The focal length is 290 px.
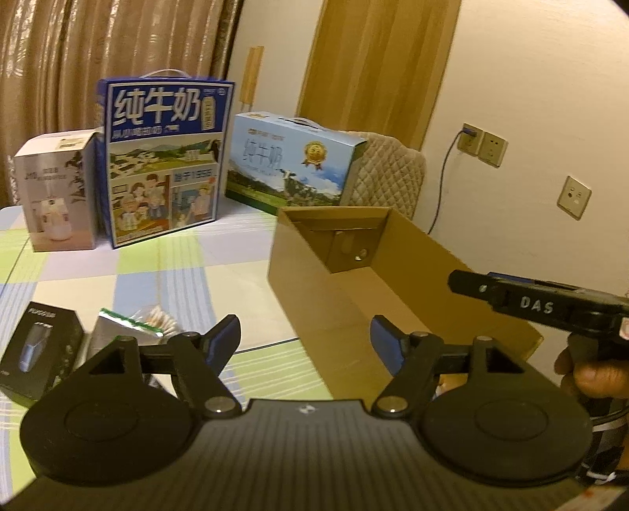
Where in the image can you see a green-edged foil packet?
(114, 330)

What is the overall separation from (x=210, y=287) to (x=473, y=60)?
39.28 inches

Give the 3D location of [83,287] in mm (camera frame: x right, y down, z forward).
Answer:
(-331, 57, 340)

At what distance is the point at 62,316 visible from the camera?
24.3cm

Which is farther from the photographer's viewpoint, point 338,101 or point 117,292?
point 338,101

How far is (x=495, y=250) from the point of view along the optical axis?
0.752m

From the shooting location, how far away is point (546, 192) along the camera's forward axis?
590 millimetres

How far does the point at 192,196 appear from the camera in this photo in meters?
0.505

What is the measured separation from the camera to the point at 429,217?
0.961 metres

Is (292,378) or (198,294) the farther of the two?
(198,294)

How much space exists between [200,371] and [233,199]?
639 mm

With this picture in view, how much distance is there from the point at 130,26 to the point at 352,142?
1241mm

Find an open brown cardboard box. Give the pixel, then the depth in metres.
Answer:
(334, 307), 0.286 metres

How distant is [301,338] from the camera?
37.0 cm

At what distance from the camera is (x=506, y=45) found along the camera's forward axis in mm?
571

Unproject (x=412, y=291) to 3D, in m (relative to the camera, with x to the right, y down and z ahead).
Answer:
(0.178, 0.071, 0.467)

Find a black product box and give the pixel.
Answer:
[35,354]

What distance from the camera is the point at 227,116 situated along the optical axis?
0.467 metres

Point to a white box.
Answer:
(55, 193)

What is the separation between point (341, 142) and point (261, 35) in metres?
0.684
